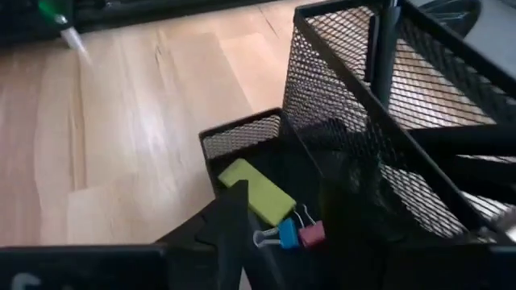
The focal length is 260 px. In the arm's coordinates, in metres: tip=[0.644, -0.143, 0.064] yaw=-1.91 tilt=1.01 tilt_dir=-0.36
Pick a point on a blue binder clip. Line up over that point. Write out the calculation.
Blue binder clip: pixel (287, 230)
Where the gripper would land: (279, 231)
Error right in the image ≈ 0.004 m
Error up in the image ≈ 0.000 m
Image right, in the arm's axes = (cos(yaw), sin(yaw)) = (cos(-1.91), sin(-1.91)) = (-0.333, -0.943)
Image up, in the arm's axes = (-sin(yaw), cos(yaw)) = (0.943, -0.333)
Move = error right · image right + error up · image up = 0.004 · (-0.333, -0.943) + 0.000 · (0.943, -0.333) = (-0.001, -0.004) m
New position = tip + move = (0.644, -0.143) + (-0.001, -0.004) = (0.643, -0.147) m
Distance to move = √((-0.001)² + (-0.004)²) = 0.004 m
Already lined up (within 0.02 m)? 0.004 < 0.02, so yes
